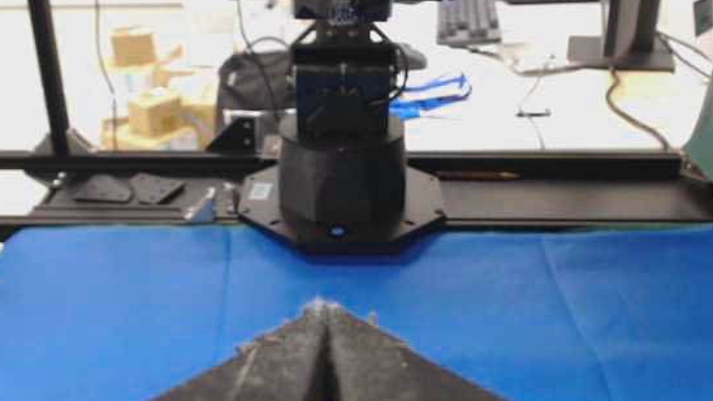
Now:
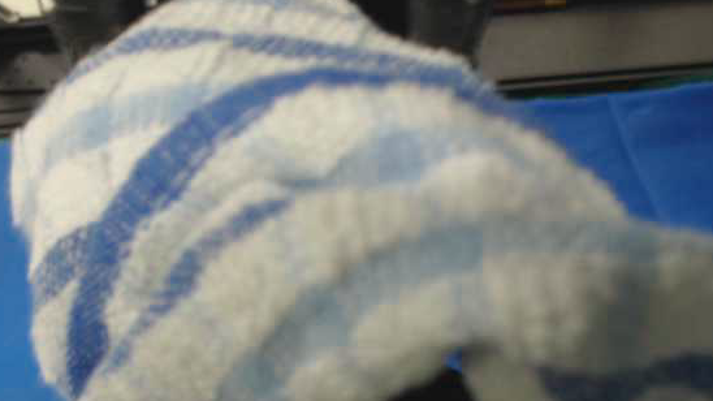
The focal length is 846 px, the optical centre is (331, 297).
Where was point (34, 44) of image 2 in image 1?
[106, 170]
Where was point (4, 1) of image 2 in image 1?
[87, 137]
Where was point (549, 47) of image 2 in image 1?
[502, 202]
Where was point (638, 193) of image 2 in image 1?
[556, 296]
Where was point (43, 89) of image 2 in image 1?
[115, 200]
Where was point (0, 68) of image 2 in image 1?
[78, 183]
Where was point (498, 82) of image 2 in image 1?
[458, 219]
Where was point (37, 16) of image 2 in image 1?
[110, 150]
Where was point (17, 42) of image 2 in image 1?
[92, 167]
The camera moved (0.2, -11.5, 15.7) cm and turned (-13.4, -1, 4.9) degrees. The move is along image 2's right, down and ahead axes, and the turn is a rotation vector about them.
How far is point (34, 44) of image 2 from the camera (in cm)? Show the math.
Same point in image 1: (106, 170)
Lens distortion: small
Without the rotation = (106, 170) rotated by (13.4, 1, -4.9) degrees = (89, -21)
Parallax in y = -21 - 44 = -65 px
Pixels from centre = -21 - 297 = -318 px
Depth = (focal length * move down - pixels from centre * move ahead) / parallax = (846 * (-11.5) - (-318) * 15.7) / (-65) = (-9729 - (-4992.6)) / (-65) = -4736.4 / (-65) = 72.9 cm
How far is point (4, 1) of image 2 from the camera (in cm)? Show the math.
Same point in image 1: (87, 137)
Lens distortion: small
Without the rotation = (87, 137) rotated by (13.4, 1, -4.9) degrees = (63, -57)
Parallax in x = 63 - 4 = 59 px
Pixels from centre = 63 - 331 = -268 px
Depth = (focal length * move right - pixels from centre * move ahead) / parallax = (846 * 0.2 - (-268) * 15.7) / 59 = (169.2 - (-4207.6)) / 59 = 4376.8 / 59 = 74.2 cm
